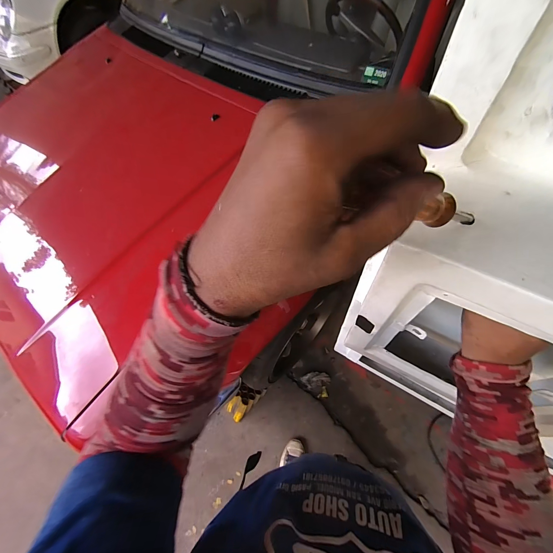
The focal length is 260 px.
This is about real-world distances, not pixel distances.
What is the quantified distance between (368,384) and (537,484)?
48.62 inches

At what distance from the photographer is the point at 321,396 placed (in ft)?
4.28

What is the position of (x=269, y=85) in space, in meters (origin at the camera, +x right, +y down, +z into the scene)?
(-0.022, -0.604, 0.834)

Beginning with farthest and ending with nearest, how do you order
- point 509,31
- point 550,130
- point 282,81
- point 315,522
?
point 282,81 > point 315,522 > point 550,130 > point 509,31

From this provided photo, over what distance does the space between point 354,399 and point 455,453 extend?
3.695 ft

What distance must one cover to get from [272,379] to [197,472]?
58.7cm

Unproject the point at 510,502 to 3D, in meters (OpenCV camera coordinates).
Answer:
(0.191, 0.184, 0.214)

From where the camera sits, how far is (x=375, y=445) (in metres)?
1.19

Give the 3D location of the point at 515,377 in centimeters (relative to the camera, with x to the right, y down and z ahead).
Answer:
(19.7, 8.3, 21.7)

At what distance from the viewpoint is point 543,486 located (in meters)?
0.21

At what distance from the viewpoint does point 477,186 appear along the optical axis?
0.21 m

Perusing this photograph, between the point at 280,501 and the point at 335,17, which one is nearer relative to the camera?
the point at 280,501

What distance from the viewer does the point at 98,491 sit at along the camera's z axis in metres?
0.18

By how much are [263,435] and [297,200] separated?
133.2cm

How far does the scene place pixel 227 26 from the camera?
950 millimetres

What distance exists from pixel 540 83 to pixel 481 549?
363mm

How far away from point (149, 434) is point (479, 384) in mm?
277

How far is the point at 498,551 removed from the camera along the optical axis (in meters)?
0.21

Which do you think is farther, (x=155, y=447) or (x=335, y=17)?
(x=335, y=17)

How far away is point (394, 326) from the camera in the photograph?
0.31 m

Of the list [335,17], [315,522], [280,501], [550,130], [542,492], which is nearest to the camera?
[550,130]

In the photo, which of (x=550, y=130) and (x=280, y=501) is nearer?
(x=550, y=130)

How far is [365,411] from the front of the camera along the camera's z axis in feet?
4.07
